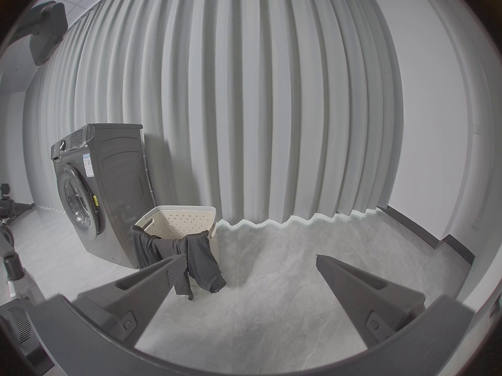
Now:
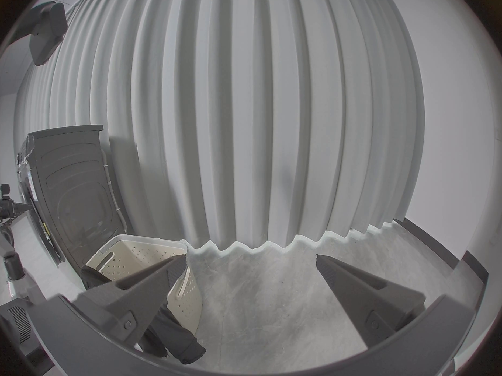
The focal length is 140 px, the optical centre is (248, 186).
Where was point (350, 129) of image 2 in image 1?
[331, 131]
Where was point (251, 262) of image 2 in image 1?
[255, 233]
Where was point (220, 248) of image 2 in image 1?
[231, 224]
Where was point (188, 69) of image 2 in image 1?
[210, 86]
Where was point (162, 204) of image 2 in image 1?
[186, 188]
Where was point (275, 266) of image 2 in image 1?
[275, 236]
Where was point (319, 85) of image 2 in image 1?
[307, 98]
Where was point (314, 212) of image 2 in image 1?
[304, 195]
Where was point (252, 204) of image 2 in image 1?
[257, 187]
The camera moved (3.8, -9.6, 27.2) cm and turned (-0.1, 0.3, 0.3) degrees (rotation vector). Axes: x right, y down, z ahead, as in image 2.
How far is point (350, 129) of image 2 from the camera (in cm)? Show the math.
In image 1: (331, 131)
Lens distortion: too large to triangulate
Depth ≈ 68.7 cm
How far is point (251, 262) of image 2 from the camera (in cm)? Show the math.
In image 1: (255, 233)
Lens distortion: too large to triangulate
Depth ≈ 79.5 cm
